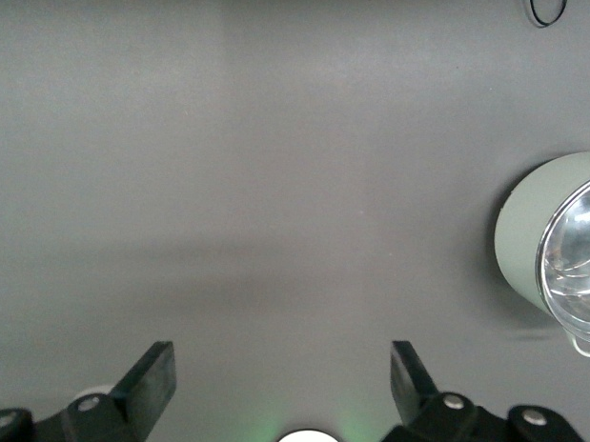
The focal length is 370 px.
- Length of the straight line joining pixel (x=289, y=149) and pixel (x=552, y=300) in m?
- 0.416 m
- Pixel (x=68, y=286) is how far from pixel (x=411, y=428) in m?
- 0.684 m
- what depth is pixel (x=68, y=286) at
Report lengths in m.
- 0.630 m
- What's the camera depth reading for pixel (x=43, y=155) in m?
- 0.579 m
